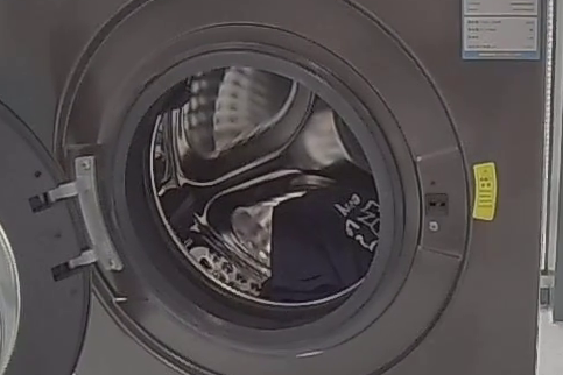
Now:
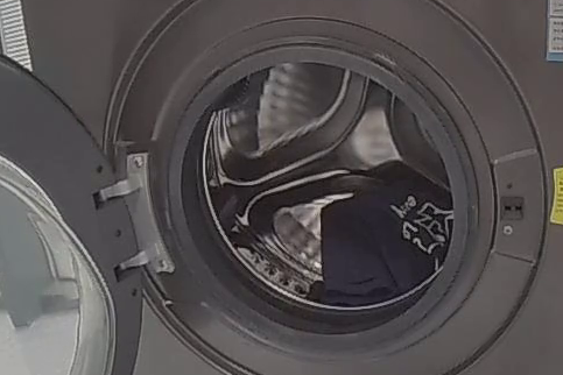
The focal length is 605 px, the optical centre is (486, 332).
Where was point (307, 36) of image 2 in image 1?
[237, 42]
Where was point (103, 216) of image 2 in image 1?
[42, 218]
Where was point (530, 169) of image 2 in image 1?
[452, 166]
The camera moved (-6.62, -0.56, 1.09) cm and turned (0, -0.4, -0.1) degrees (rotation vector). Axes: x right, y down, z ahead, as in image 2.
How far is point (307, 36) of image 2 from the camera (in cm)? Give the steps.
In image 1: (237, 42)
Lens distortion: too large to triangulate
Estimated depth: about 48.6 cm
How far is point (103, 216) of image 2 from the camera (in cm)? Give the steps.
In image 1: (42, 218)
Lens distortion: too large to triangulate
Estimated depth: about 51.6 cm
